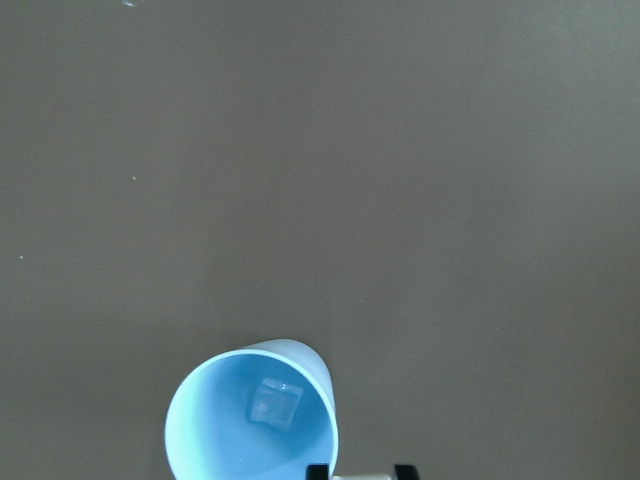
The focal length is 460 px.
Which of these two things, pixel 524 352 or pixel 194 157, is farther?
pixel 194 157

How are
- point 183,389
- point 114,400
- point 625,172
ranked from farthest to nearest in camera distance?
point 114,400 > point 625,172 > point 183,389

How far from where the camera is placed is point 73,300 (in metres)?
0.300

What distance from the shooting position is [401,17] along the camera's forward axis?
28.1 centimetres

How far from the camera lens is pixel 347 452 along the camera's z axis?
0.909 ft

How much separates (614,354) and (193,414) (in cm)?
23.2

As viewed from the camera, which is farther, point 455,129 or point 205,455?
point 455,129

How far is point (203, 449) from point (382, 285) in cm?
13.1

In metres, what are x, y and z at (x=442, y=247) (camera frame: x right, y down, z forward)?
(0.072, 0.005, 0.274)

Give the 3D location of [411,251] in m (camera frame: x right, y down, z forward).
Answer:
(0.054, 0.008, 0.276)

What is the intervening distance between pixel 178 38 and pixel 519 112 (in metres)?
0.217

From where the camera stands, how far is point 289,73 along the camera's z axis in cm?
28.8

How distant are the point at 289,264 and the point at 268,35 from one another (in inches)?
5.68

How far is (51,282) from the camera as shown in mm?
303

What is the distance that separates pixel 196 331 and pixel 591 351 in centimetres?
23.4

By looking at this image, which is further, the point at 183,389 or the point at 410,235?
the point at 410,235

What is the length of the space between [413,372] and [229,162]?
0.559 feet

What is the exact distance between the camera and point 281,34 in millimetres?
289

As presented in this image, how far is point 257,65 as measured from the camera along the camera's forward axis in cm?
29.1

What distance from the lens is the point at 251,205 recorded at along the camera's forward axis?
11.35 inches

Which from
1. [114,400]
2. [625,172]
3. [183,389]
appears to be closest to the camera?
[183,389]

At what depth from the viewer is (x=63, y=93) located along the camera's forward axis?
30.6 centimetres

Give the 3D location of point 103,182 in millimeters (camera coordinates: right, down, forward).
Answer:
(-141, -36, 300)
